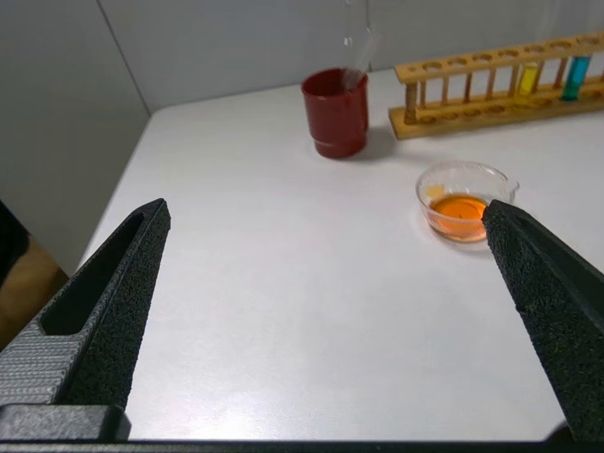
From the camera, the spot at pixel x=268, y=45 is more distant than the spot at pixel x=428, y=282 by 0.296 m.
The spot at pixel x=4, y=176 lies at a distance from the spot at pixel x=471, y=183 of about 0.931 m.
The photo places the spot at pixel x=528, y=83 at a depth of 0.515 m.
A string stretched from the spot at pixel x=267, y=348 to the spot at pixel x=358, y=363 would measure 0.077 m.
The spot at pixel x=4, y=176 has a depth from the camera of 0.859 m.
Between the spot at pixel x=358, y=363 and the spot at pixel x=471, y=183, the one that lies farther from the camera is the spot at pixel x=471, y=183.
